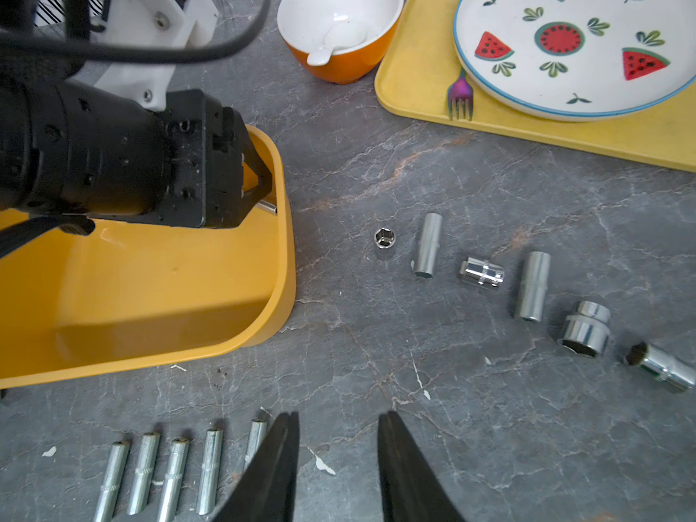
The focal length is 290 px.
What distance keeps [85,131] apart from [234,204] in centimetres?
7.2

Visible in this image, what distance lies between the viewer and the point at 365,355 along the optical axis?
22.2 centimetres

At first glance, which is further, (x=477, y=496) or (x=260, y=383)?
(x=260, y=383)

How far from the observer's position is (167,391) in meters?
0.229

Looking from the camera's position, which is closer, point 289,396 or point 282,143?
point 289,396

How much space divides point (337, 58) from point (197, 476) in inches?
12.88

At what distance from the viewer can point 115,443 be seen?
0.694 feet

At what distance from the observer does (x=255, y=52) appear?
1.129 ft

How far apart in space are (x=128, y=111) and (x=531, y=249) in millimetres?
272

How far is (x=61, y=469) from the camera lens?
0.719ft

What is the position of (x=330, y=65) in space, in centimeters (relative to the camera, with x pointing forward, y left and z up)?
(26.1, 1.6, 16.4)

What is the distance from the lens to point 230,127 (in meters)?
0.163

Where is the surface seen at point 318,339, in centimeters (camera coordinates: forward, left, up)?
(23.0, 2.4, -5.8)

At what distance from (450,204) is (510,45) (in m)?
0.167

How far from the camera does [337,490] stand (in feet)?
0.644

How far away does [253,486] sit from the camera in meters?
0.063

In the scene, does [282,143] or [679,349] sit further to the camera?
[282,143]
